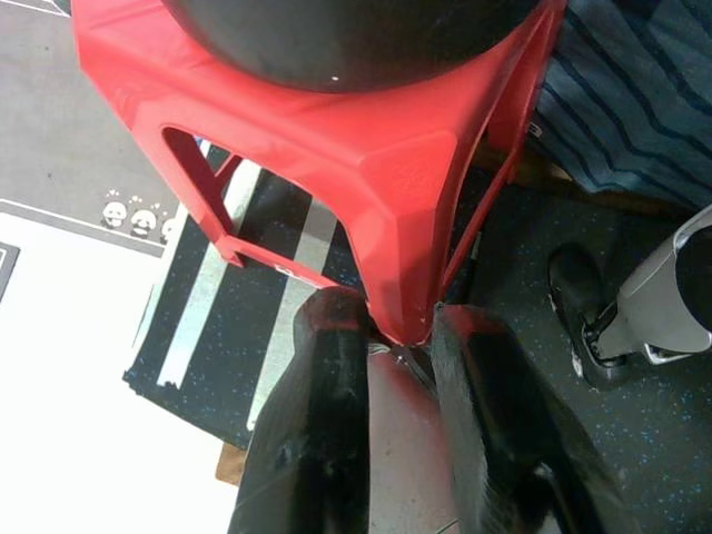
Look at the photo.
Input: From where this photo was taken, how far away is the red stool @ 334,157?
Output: 25 cm.
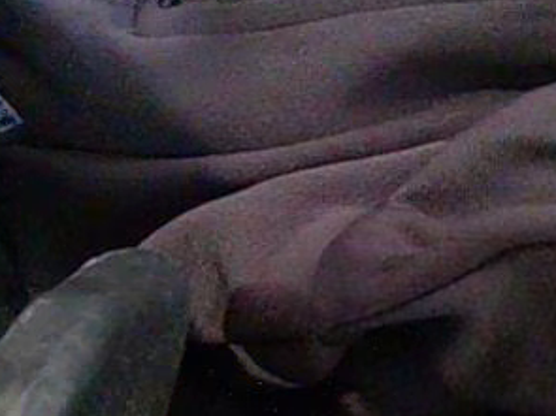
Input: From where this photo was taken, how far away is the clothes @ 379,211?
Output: 12 cm.
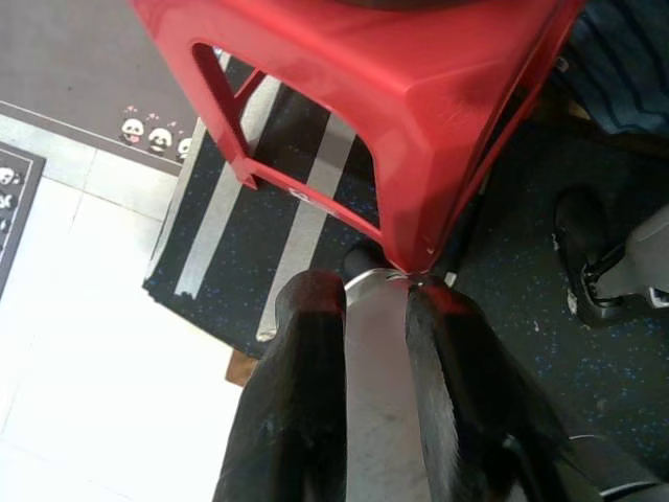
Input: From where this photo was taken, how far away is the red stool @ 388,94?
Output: 22 cm.
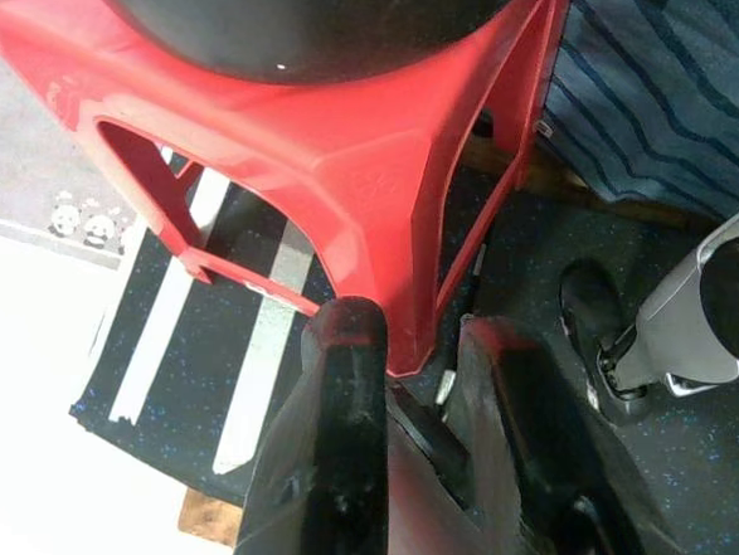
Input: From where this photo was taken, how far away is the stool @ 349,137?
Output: 23 cm.
